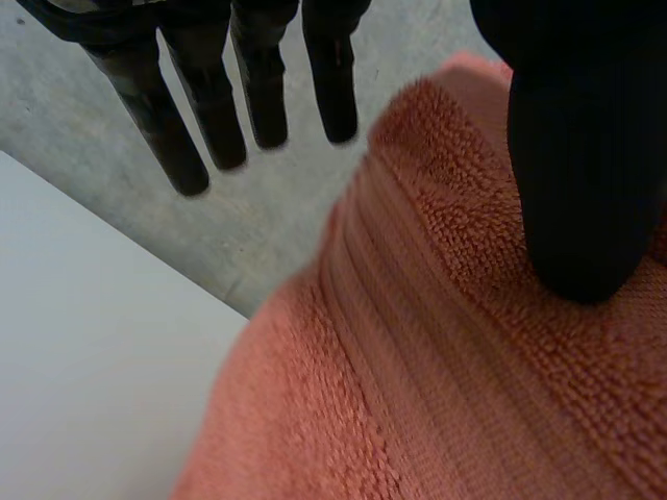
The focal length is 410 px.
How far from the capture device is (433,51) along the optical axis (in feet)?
1.52

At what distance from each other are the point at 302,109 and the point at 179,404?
0.33 m

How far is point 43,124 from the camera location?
1.424ft

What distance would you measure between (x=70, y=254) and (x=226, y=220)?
0.522 ft

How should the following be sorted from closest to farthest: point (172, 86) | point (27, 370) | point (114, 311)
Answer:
point (27, 370) → point (114, 311) → point (172, 86)

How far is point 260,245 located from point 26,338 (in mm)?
239

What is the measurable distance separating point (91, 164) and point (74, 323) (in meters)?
0.20

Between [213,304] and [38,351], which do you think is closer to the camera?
[38,351]

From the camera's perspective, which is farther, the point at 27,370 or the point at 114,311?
the point at 114,311

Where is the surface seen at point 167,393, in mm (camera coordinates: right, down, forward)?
(-141, 118, 343)

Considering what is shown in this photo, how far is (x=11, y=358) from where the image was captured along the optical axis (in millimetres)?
300

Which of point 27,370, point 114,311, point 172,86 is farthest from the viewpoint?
point 172,86

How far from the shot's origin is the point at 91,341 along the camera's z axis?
1.105ft

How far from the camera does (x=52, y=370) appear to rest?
306 mm

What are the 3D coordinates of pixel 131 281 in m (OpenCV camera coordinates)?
(-0.205, 0.029, 0.411)

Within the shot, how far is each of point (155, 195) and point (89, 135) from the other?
0.09 m

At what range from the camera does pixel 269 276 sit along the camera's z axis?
0.49m

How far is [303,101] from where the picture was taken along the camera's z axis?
0.46 m

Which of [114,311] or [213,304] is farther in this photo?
[213,304]

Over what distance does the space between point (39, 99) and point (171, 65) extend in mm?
144

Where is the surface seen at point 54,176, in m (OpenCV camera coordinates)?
(-0.307, -0.085, 0.445)

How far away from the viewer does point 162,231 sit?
469 millimetres

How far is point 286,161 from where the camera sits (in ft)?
1.54
